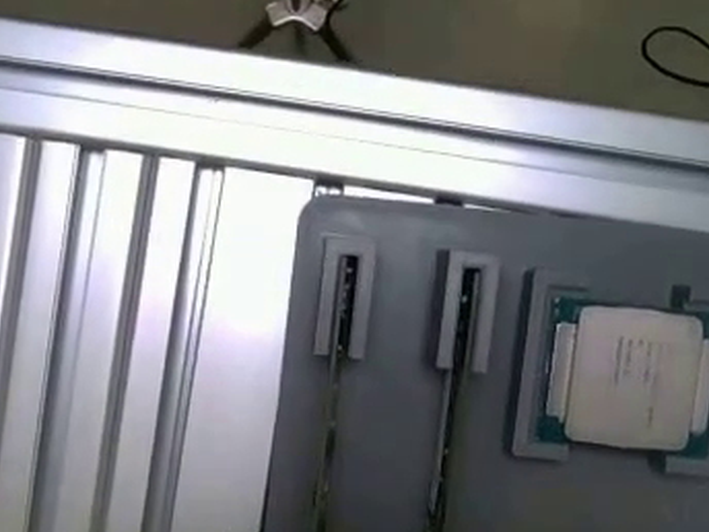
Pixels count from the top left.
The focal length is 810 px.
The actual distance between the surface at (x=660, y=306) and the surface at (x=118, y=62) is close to 0.188 m.
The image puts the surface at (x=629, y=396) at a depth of 0.250 m.
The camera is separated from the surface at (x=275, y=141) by 0.266 m.
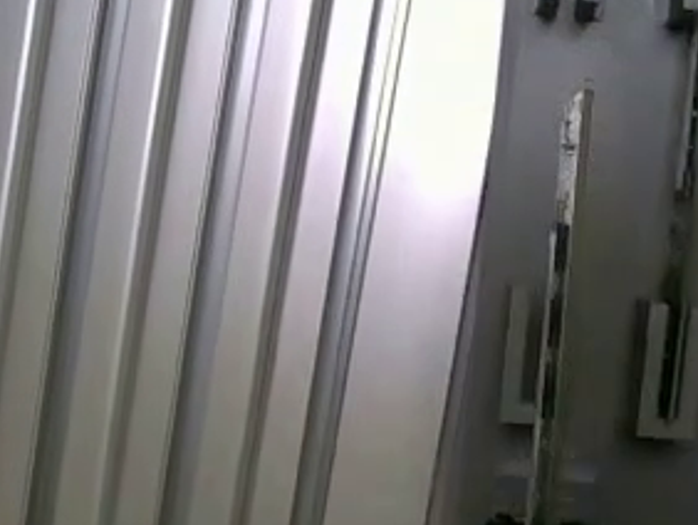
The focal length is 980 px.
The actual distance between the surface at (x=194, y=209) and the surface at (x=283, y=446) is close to 0.073 m.
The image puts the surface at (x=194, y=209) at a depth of 0.285 m.
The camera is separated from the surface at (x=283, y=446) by 0.287 m.
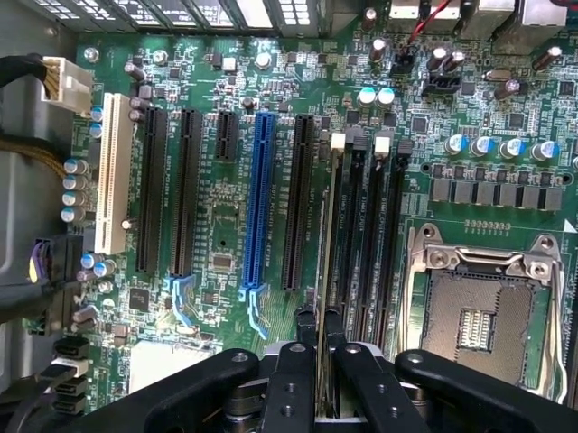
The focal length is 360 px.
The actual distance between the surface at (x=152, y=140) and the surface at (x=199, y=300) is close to 0.091 m.
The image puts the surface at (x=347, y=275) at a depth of 0.184 m.
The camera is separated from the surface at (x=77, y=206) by 0.204 m.
